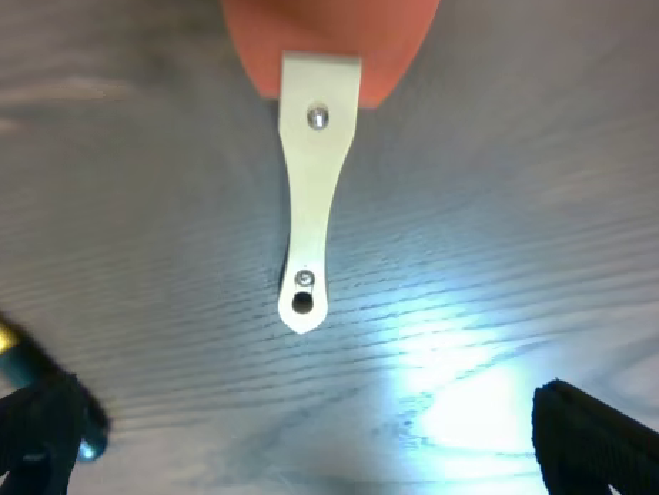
How far are the gripper fingertips from the screwdriver at (14,354)? (Unit: m)
0.213 metres
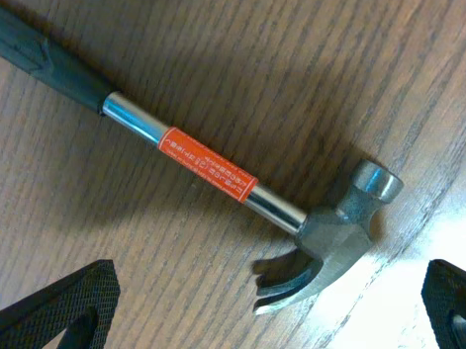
How far are the gripper fingertips from the small hammer at (331,230)? (Unit: m)
0.028 metres
